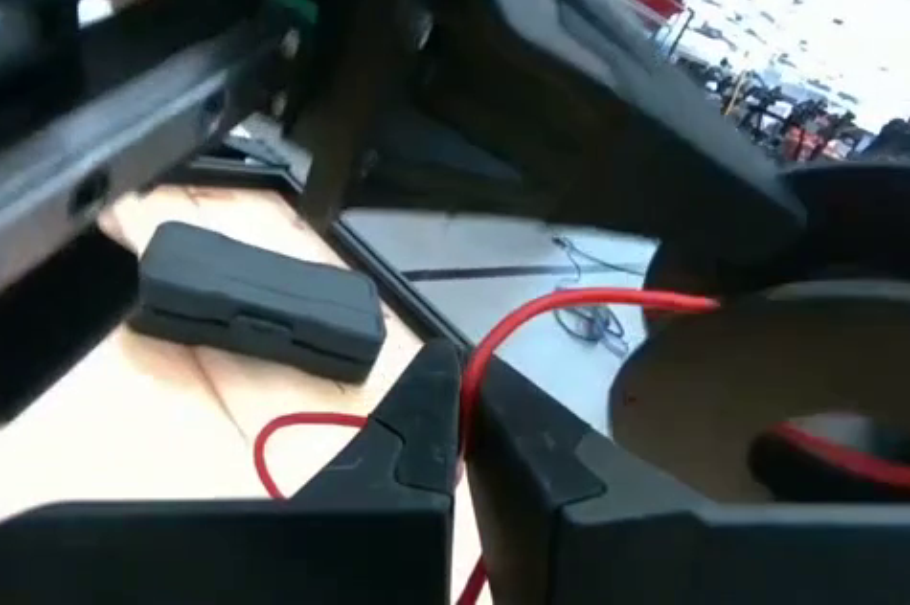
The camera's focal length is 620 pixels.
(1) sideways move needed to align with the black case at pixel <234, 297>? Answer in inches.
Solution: left by 4.4 inches
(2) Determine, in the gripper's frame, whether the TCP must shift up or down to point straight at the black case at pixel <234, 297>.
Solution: down
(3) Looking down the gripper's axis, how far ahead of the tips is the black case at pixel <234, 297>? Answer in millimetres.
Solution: approximately 243 millimetres
